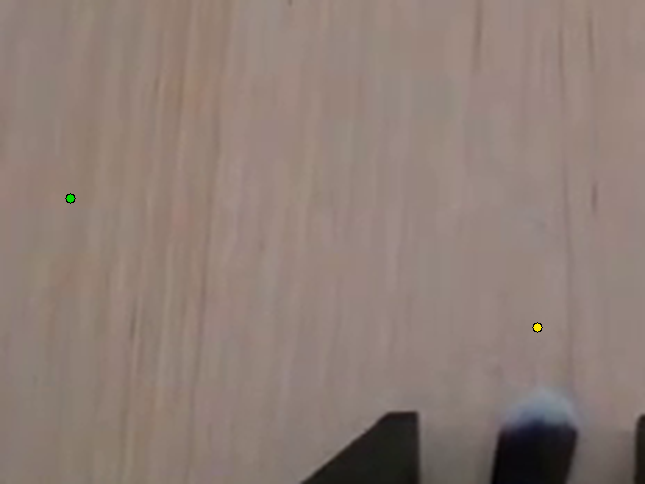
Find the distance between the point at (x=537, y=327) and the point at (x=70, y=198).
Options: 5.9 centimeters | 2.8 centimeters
5.9 centimeters

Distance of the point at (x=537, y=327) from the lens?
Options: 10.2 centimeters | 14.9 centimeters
10.2 centimeters

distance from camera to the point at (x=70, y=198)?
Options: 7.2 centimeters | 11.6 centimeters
11.6 centimeters

